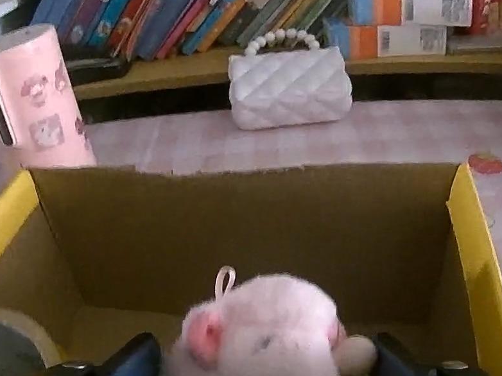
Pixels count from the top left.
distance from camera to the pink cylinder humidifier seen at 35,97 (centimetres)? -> approx. 35.2 cm
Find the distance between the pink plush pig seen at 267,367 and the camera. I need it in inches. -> approx. 4.2 in
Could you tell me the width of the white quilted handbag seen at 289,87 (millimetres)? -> approx. 122 mm
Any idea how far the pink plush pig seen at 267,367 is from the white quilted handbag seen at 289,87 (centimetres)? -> approx. 40.7 cm
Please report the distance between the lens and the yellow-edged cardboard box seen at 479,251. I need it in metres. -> approx. 0.176 m
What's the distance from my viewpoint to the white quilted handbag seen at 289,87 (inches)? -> approx. 18.6 in
